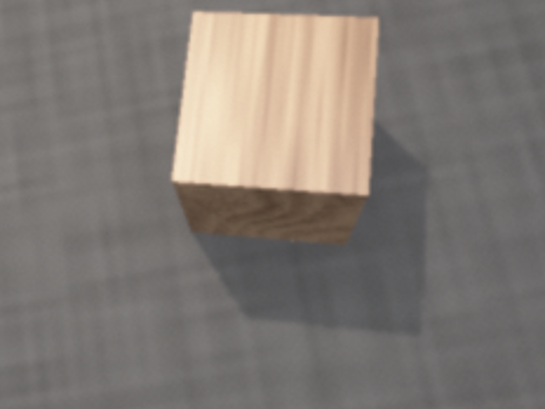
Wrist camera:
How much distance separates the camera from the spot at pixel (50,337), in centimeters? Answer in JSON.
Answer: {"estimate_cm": 17.8}
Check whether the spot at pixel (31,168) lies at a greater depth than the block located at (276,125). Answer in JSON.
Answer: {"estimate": true}
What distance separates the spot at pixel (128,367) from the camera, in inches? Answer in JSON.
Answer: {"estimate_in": 6.9}
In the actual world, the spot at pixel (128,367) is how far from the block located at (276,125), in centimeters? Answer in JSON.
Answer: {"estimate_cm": 7.3}
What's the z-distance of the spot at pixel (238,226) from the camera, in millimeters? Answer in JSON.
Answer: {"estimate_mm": 178}
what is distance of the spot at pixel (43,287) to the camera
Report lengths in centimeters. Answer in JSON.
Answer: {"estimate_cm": 18.2}
